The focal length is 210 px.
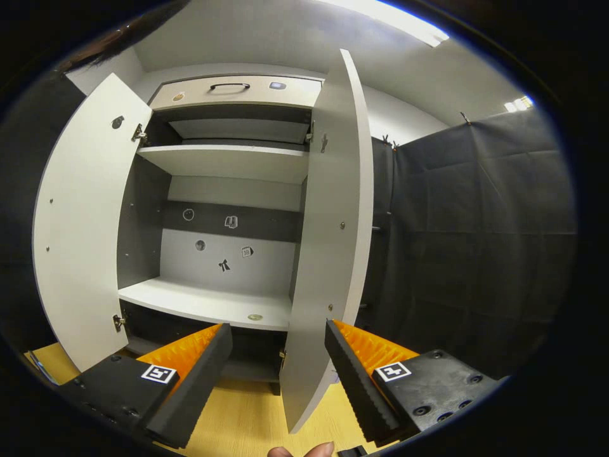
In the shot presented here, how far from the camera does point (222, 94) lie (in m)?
0.395

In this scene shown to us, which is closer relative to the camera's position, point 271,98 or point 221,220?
point 271,98

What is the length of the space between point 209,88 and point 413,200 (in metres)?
1.112

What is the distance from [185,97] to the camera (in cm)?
37.1

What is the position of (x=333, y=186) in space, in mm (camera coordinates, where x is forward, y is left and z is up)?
(256, -38, 62)

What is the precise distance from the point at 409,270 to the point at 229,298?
35.28 inches

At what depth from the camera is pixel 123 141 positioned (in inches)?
11.14

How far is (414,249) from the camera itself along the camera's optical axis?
3.183 ft

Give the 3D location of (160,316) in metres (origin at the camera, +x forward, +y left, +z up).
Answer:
(0.587, 0.560, -0.403)

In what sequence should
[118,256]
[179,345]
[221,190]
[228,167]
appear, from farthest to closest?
[221,190]
[228,167]
[118,256]
[179,345]

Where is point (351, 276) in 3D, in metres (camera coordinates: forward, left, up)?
(0.173, -0.042, -0.048)

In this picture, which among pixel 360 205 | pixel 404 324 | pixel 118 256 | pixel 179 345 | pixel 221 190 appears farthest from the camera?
pixel 404 324

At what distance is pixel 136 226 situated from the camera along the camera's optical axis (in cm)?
42.9

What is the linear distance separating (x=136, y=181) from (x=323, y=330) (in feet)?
1.917

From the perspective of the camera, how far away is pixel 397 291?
1.005 metres

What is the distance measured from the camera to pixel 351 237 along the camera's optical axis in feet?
0.613

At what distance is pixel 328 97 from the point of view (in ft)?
0.966

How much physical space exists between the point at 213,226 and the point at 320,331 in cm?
57.7

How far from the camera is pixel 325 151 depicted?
303 mm

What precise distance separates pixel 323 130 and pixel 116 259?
576 mm

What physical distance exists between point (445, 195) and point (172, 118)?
46.50 inches

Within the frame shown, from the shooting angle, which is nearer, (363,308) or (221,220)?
(221,220)

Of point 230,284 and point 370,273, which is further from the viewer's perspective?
point 370,273
